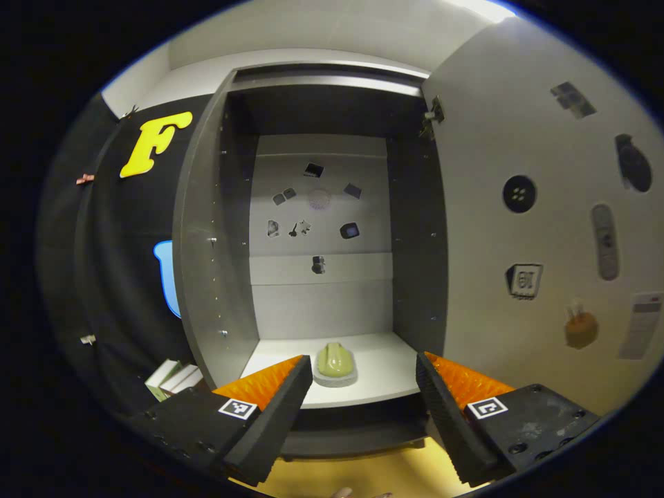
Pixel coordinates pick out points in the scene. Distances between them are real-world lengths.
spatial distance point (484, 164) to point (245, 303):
51 cm
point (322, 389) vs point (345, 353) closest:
point (322, 389)
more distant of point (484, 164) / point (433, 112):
point (433, 112)
